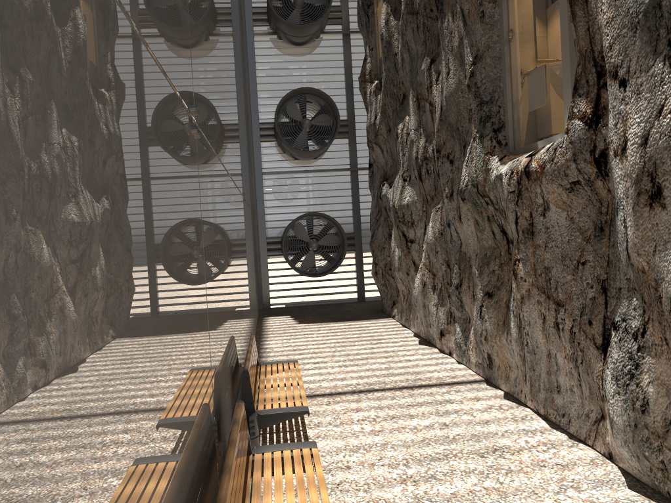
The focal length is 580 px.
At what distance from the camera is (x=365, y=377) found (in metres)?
7.49

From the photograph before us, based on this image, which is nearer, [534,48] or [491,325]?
[534,48]

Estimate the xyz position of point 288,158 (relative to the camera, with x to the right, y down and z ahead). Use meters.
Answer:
(-1.27, -2.49, 15.63)

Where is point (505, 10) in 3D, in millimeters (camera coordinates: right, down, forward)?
(1802, -2549, 6169)

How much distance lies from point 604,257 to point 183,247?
3374 mm

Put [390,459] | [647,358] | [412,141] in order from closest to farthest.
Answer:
[647,358]
[390,459]
[412,141]

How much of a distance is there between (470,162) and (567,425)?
3028 millimetres

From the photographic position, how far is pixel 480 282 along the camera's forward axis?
6.89 metres

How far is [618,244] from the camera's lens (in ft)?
13.7

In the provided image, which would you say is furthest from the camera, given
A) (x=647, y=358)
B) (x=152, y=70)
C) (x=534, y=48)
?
(x=534, y=48)

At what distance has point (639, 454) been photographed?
153 inches

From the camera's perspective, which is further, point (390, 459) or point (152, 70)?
point (390, 459)

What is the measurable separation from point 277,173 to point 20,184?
1461cm

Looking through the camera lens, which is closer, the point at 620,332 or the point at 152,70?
the point at 152,70

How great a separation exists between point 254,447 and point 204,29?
9.64 feet

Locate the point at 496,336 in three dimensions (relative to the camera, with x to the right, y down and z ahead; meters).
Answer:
(1.80, 0.95, 6.51)

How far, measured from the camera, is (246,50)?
15217 mm

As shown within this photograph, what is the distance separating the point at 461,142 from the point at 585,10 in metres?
3.13

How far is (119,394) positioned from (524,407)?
526 centimetres

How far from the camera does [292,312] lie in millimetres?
14438

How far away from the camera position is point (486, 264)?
6.83 m

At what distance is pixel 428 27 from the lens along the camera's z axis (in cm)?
863

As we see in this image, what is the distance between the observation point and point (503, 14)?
617 centimetres
